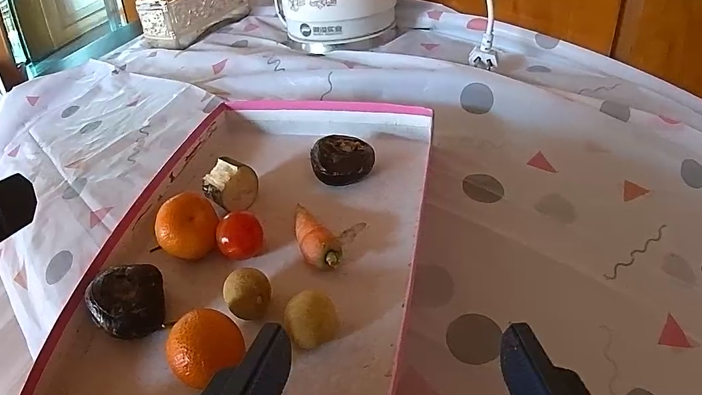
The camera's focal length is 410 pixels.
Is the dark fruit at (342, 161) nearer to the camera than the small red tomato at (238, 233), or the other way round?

The small red tomato.

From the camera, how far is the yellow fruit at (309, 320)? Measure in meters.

Around 0.18 m.

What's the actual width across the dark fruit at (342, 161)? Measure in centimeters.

Around 4 cm.

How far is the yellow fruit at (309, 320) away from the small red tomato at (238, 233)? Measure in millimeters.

Around 72 mm.

